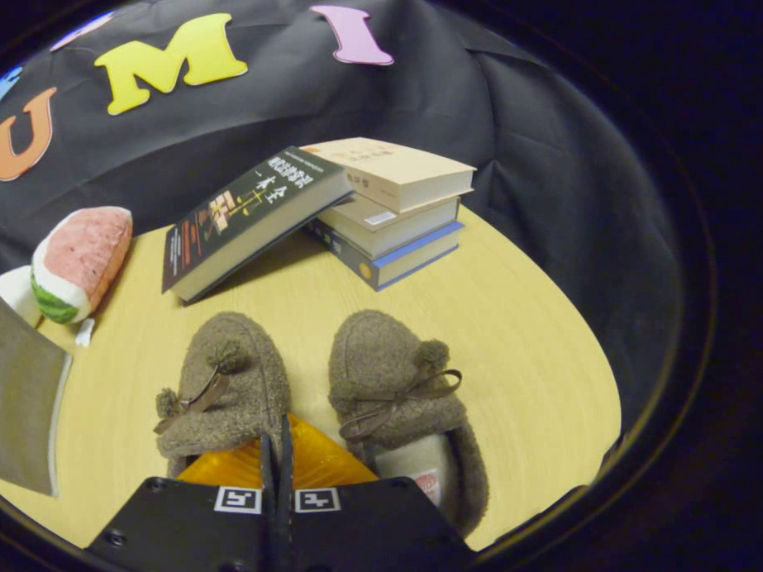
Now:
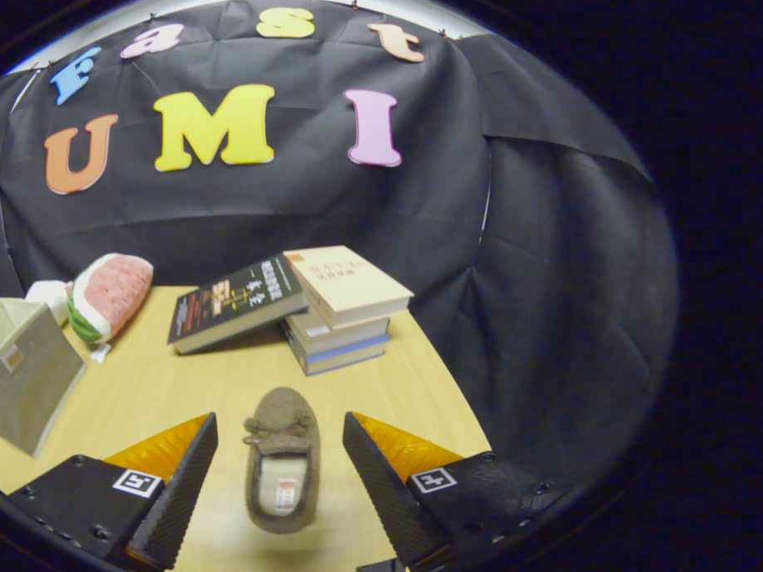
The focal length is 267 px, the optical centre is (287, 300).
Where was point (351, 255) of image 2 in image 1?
[376, 142]
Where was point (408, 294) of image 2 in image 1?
[470, 168]
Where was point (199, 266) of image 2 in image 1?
[187, 196]
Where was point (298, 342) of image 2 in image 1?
[353, 243]
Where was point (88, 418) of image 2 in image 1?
[89, 427]
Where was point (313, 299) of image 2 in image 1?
[357, 181]
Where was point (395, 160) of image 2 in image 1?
[387, 60]
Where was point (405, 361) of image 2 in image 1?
[486, 253]
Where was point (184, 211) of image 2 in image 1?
[154, 144]
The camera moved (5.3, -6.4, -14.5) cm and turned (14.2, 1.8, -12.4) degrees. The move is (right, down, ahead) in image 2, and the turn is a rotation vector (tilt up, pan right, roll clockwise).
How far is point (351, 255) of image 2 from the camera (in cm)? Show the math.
In image 1: (376, 142)
Lens distortion: too large to triangulate
Estimated depth ≈ 59.4 cm
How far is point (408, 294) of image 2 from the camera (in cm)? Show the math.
In image 1: (470, 168)
Lens distortion: too large to triangulate
Estimated depth ≈ 43.5 cm
